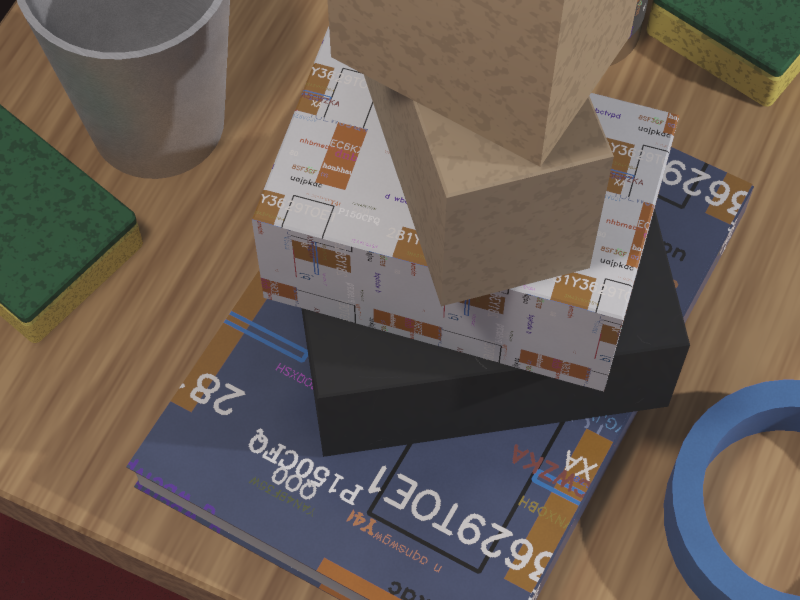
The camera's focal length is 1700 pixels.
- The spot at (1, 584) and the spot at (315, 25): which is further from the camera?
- The spot at (1, 584).
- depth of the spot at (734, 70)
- 74.0 centimeters.
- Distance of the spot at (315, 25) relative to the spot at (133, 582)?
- 65.9 centimeters.
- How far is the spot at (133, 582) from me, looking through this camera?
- 130.5 centimeters.
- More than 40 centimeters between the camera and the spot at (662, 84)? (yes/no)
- Yes.
